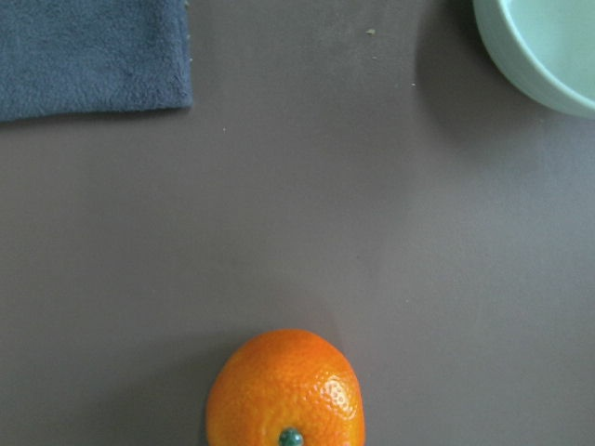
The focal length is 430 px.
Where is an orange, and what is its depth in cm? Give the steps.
Position in the image: (285, 390)
Edge pixels: (212, 387), (359, 387)
Size in pixels = 359 - 212 = 147 px
Actual size: about 6.4 cm
Depth = focal length * actual size / size in pixels = 430 * 6.4 / 147 = 18.7 cm
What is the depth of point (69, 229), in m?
0.214
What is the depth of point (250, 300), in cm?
22.3
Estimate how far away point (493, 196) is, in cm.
23.2
